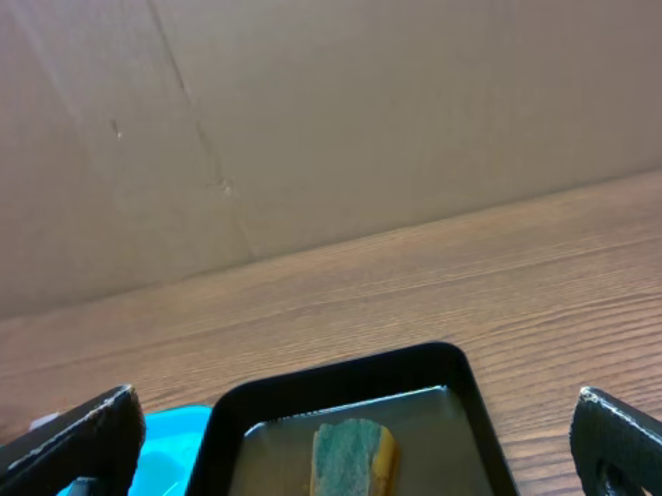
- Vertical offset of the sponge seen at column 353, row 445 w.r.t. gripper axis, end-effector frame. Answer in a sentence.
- To bring the jaws onto the sponge seen at column 353, row 445 vertically in the wrist view, the gripper should travel 15.6 centimetres down.
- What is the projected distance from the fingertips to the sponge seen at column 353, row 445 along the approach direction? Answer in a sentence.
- In the gripper's forward direction, the gap from the tips to the sponge seen at column 353, row 445 measures 12.8 centimetres.
